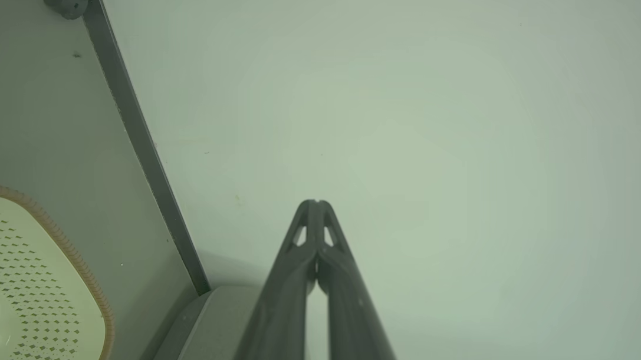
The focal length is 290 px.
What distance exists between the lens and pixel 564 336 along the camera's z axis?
2.554ft

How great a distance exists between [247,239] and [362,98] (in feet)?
1.462

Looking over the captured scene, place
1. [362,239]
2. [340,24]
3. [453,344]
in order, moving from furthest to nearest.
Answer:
[453,344] > [362,239] > [340,24]

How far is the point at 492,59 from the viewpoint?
0.528 meters

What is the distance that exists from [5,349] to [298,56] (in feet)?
2.142

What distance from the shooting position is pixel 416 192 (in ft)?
2.125

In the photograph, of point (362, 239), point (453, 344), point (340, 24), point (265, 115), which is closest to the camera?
point (340, 24)

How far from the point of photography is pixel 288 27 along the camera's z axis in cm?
52.8

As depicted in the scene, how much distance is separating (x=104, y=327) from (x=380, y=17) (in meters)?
0.667

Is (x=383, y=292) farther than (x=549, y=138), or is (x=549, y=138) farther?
(x=383, y=292)

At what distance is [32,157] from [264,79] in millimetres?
412

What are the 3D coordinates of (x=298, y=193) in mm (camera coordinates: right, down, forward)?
(-51, 33, 664)

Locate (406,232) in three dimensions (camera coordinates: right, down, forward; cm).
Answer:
(20.9, 13.0, 69.3)

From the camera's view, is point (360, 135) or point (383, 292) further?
point (383, 292)

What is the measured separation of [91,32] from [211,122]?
0.912ft

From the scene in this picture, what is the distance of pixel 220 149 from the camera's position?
0.631 m

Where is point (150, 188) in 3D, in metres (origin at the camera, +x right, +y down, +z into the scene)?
(-0.419, 0.022, 0.687)

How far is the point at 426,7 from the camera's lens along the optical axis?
50.5 centimetres

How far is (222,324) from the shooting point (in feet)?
2.218

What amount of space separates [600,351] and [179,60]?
1.347m

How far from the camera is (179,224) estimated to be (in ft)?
2.367

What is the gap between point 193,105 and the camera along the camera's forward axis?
0.593 metres

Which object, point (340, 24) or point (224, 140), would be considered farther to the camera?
point (224, 140)
